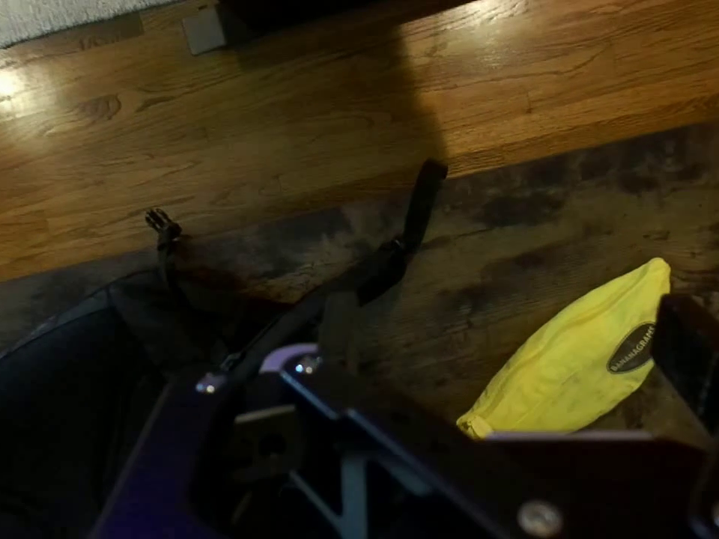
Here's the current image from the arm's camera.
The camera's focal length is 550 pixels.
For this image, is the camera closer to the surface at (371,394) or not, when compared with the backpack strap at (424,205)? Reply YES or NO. YES
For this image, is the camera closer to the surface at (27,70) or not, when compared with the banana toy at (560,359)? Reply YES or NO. NO
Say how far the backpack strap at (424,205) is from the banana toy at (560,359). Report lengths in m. About 0.169 m, straight-line.
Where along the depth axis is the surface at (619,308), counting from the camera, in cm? The camera is 42.6 cm from the surface at (619,308).
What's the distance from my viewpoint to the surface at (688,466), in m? Approximately 0.085 m.
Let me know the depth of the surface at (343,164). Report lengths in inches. That's 48.8 in.
